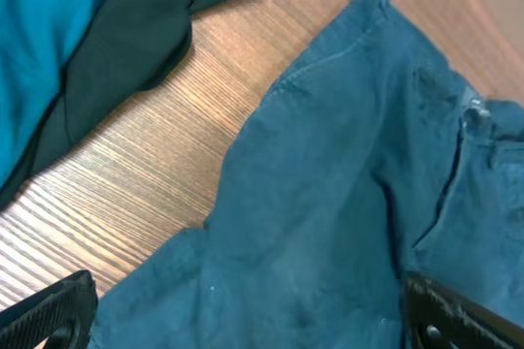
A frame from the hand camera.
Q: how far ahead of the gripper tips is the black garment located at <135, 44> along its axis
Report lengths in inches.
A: About 7 in.
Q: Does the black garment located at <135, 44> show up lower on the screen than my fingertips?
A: No.
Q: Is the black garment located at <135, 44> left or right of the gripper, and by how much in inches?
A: 3 in left.
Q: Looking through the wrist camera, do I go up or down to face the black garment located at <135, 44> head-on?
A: Up.
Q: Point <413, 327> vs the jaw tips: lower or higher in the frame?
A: Lower.
